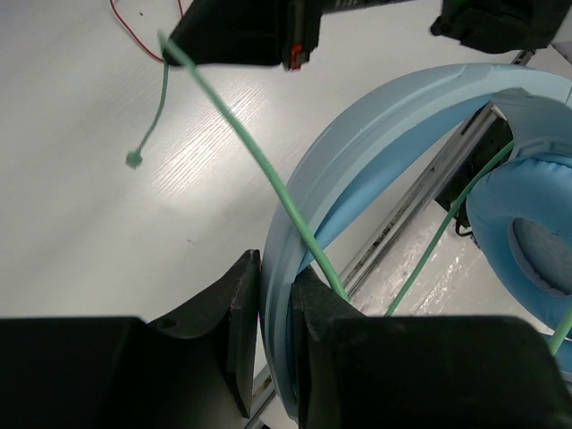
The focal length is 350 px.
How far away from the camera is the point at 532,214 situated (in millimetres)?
160

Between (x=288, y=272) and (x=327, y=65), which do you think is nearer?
(x=288, y=272)

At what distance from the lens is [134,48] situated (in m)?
0.494

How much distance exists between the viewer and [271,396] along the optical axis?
466 mm

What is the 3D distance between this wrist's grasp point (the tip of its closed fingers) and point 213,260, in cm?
34.2

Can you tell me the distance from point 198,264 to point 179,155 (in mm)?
155

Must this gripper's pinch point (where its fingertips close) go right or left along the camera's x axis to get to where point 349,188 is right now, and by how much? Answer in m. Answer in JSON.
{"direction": "right", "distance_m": 0.026}

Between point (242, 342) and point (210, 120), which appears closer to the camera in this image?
point (242, 342)

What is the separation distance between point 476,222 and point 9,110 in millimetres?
551

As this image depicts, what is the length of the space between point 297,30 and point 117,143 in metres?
0.340

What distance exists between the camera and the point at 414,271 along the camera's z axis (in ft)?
1.712

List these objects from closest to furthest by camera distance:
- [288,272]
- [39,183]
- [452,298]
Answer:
[288,272]
[39,183]
[452,298]

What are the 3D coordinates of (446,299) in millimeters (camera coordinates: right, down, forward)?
(242, 123, 533)

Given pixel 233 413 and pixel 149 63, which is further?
pixel 149 63

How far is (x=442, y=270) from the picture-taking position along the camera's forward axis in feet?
1.764

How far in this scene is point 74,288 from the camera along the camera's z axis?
1.431ft

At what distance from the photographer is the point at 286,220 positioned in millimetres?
116

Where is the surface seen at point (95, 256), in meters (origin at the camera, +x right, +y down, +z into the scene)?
(-0.248, 0.048, 0.446)

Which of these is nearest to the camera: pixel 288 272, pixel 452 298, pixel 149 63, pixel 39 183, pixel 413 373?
pixel 413 373

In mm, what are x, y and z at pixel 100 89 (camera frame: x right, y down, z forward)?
(-258, -178, 476)

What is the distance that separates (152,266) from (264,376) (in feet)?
0.690

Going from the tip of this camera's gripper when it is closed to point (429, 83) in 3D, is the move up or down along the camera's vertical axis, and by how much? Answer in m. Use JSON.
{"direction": "up", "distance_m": 0.060}

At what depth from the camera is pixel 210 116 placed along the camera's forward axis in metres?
0.502

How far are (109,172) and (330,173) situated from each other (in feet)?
1.437

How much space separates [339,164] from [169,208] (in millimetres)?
406

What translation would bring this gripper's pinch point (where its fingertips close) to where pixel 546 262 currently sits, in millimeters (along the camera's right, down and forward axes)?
(138, 6, 27)

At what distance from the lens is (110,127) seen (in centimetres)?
47.2
